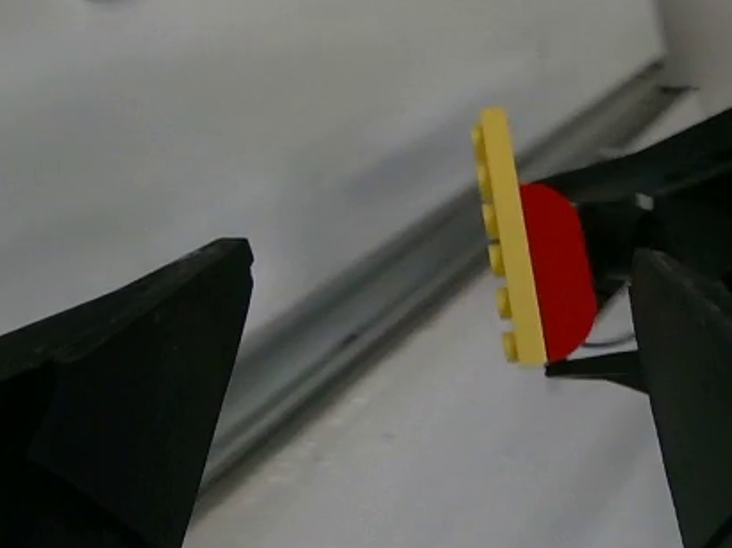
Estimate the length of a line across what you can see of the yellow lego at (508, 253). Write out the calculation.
Physical size ≈ 9.6 cm
Opposite edges: (485, 109), (527, 365)
Size in pixels = √((527 − 485)² + (365 − 109)²) = 259 px
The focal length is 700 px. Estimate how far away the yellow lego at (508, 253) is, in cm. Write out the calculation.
Distance from the camera = focal length × physical size ÷ size in pixels = 700 × 9.6 ÷ 259 = 25.9 cm
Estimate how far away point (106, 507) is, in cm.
9.2
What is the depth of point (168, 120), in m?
0.360
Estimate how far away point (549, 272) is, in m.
0.246
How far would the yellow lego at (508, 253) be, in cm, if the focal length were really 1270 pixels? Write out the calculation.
Distance from the camera = focal length × physical size ÷ size in pixels = 1270 × 9.6 ÷ 259 = 47.1 cm
